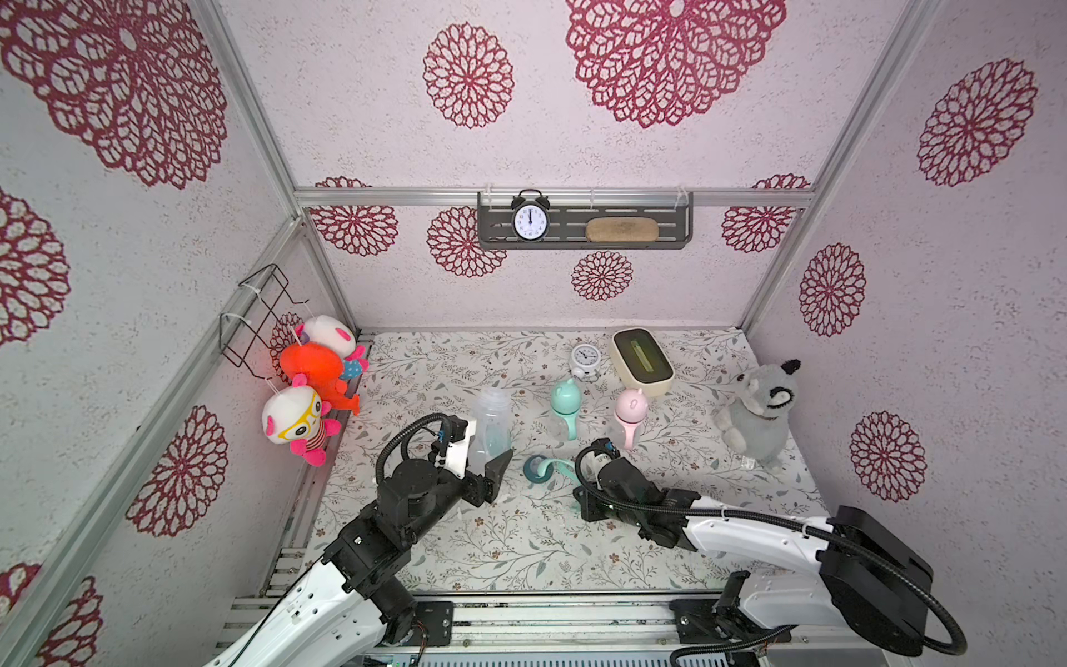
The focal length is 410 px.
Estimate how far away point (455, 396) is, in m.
1.089
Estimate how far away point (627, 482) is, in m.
0.635
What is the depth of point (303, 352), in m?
0.904
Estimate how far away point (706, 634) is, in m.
0.701
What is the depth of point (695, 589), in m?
0.800
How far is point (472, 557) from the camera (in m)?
0.833
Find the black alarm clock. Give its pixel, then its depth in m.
(530, 220), 0.916 m
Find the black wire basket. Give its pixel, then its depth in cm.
(237, 336), 73.7 cm
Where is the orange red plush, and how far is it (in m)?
(317, 362), 0.905 m
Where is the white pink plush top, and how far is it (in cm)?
(320, 329), 95.4 cm
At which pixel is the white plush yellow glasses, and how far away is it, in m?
(294, 414), 0.812 m
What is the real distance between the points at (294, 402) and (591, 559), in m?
0.672
